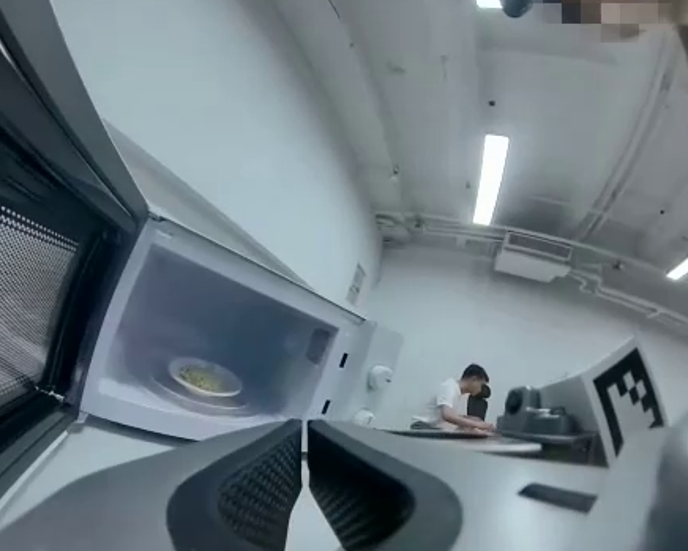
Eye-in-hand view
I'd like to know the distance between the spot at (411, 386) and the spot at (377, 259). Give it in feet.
6.7
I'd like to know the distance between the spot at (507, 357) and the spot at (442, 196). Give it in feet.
7.9
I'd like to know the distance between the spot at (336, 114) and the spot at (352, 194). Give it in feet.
3.0
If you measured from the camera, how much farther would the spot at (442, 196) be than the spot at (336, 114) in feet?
2.8
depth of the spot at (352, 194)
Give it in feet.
9.4
